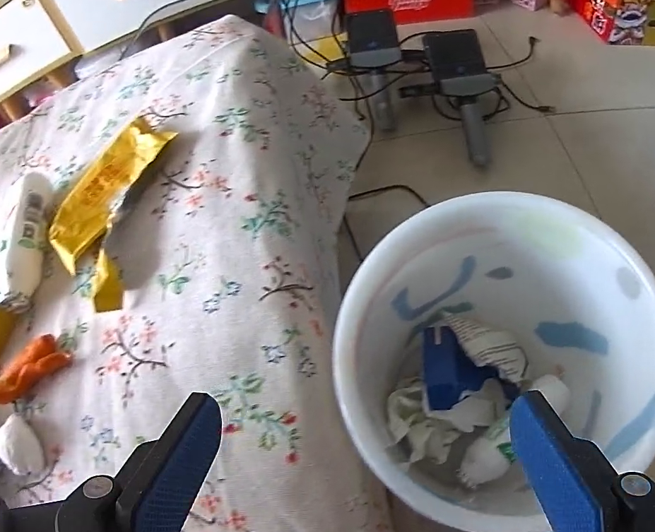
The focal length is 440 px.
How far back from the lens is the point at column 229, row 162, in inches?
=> 11.3 inches
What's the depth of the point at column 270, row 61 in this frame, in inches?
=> 15.1 inches
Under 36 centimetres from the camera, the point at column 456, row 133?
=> nope
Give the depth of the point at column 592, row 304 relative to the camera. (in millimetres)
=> 255 millimetres
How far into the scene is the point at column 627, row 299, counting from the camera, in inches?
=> 8.5 inches
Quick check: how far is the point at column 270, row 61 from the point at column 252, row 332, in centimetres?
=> 28.0 centimetres
